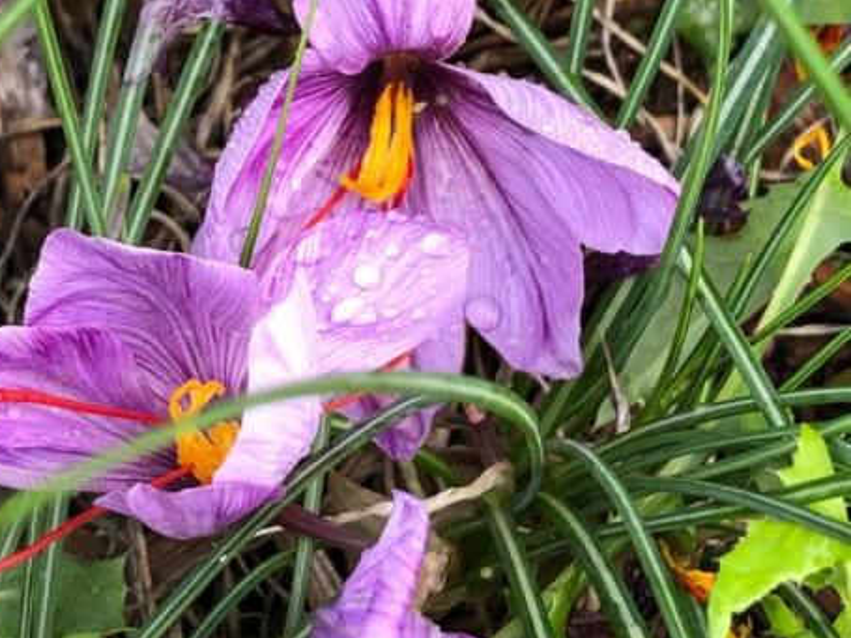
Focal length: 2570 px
In three-dimensional space, how far apart are the saffron crocus bloom near [436, 133] and the red stigma thread near [36, 397]? (Unit: cm) Answer in a sentence.
Answer: I get 6.1cm.
Distance of the veined purple petal near [2, 425] relative to the yellow-orange anther near [388, 148]? (Unit: cm) Tell me briefly.
Answer: Best guess: 5.5cm.
